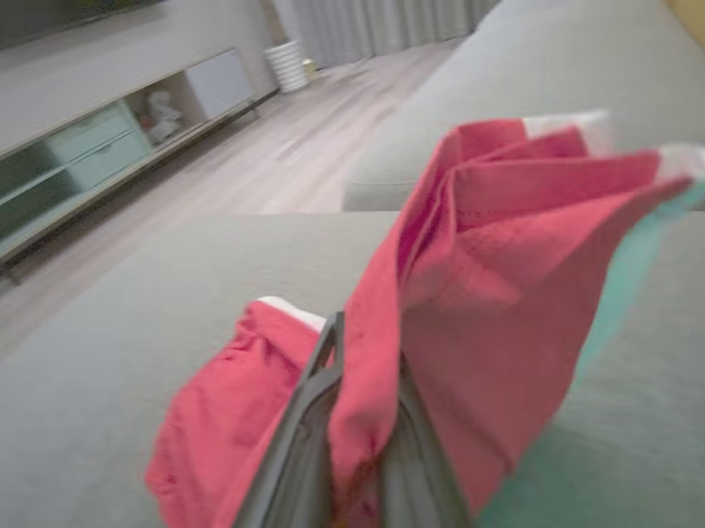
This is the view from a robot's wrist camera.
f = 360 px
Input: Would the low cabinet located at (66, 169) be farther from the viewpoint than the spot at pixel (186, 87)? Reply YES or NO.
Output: NO
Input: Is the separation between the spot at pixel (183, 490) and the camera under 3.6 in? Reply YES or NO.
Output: NO
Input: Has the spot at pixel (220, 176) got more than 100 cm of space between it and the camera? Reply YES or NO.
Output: YES
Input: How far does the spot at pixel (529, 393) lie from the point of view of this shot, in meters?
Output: Close to 0.120 m.
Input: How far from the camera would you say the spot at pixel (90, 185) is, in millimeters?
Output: Roughly 1898 mm.
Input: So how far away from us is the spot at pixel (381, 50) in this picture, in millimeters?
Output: It's roughly 3616 mm from the lens.
